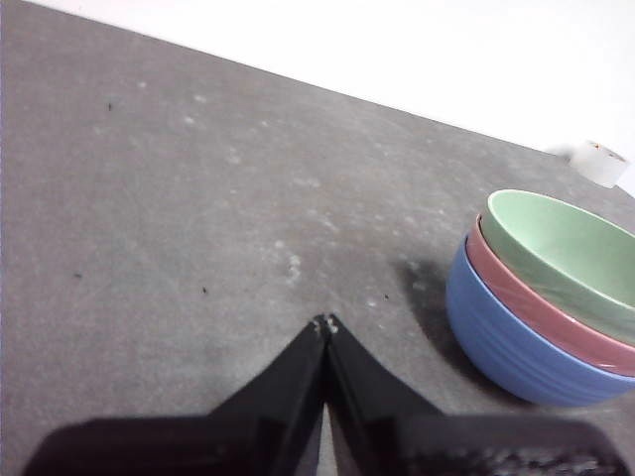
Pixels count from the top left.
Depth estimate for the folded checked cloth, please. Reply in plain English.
I don't see any folded checked cloth in this image.
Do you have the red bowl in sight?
Yes.
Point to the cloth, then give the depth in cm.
I'd need a view that shows the cloth, and this one doesn't.
